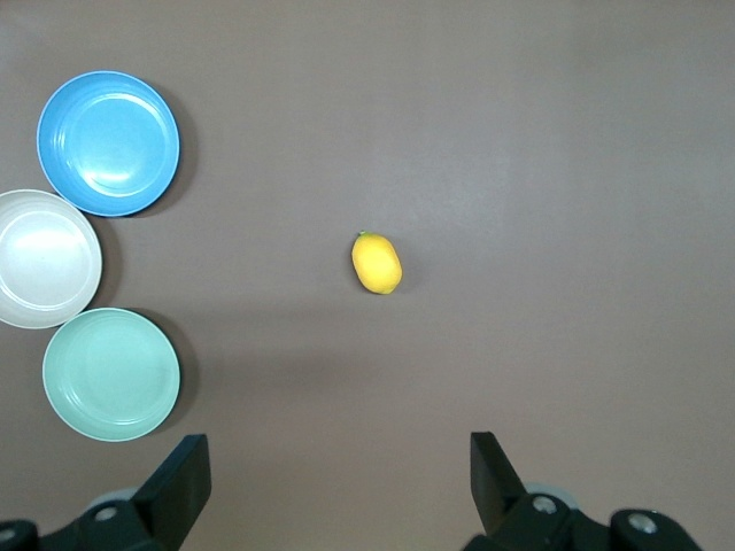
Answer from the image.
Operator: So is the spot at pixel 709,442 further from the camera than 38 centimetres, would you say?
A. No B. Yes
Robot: B
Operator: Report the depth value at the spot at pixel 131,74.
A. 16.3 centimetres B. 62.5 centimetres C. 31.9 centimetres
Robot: B
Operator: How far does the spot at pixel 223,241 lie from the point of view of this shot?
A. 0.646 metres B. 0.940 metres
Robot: A
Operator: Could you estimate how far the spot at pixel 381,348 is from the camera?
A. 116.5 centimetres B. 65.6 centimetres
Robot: B
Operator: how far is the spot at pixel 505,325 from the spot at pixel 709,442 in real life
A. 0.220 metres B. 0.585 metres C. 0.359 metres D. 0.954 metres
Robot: C
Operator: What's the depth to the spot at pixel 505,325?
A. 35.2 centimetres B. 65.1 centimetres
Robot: B
